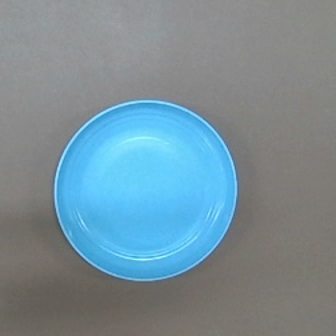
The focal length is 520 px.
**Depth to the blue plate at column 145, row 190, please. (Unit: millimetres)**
Around 575 millimetres.

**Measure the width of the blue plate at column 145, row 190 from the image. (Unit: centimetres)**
Around 19.8 centimetres.

